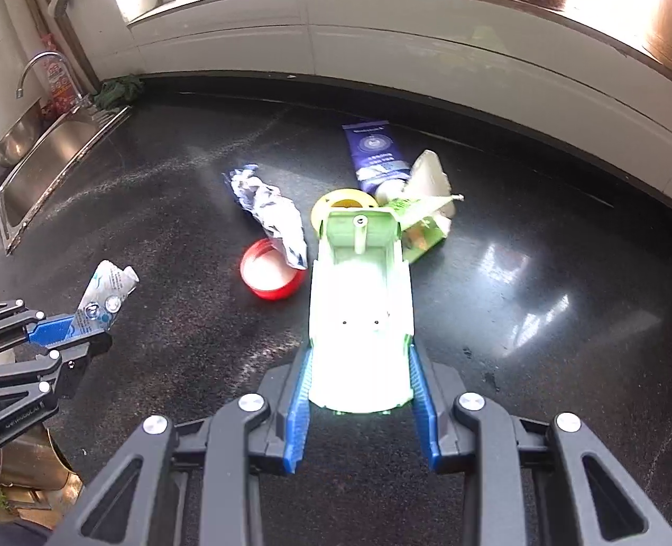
(1) quick q: the spot at pixel 585,213 under 10 centimeters from the cam?
Solution: No
(2) camera to the spot at pixel 380,228 distance pls
In centimeters, please. Tell me briefly.
Solution: Roughly 13.3 centimeters.
(3) If I'm looking through this camera, how far away is the spot at pixel 333,247 (centimeters)? Tell me briefly.
Solution: Depth: 13.6 centimeters.
(4) distance camera the spot at pixel 225,240
In centimeters, please. Tell me briefly.
Solution: Looks like 29.6 centimeters.
(5) Depth-wise, the spot at pixel 182,93 or the spot at pixel 323,386: which comes first? Answer in a sentence.
Solution: That's the spot at pixel 323,386.
